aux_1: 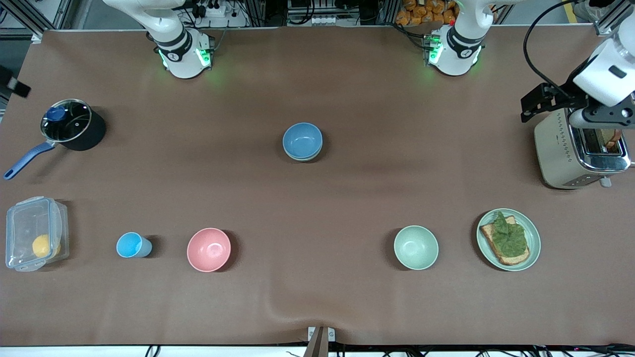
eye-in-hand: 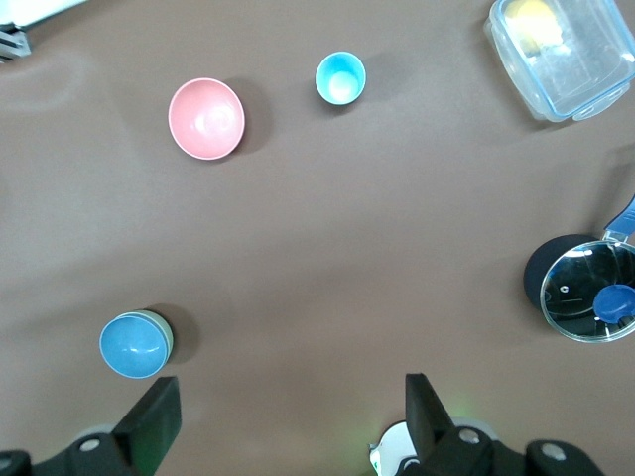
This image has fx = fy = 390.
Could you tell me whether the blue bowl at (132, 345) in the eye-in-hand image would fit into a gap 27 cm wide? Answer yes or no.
Yes
